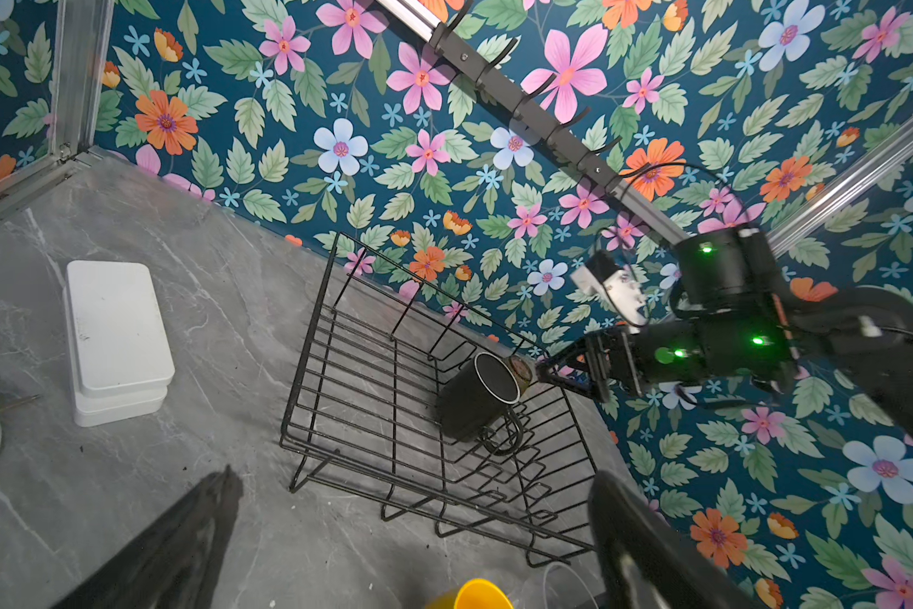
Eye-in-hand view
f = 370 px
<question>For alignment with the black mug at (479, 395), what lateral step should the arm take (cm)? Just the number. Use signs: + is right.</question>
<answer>9.4</answer>
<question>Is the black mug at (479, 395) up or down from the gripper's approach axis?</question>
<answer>down</answer>
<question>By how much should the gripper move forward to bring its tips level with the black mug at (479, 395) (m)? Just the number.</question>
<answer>0.316</answer>
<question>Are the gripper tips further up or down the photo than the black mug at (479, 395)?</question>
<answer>down</answer>
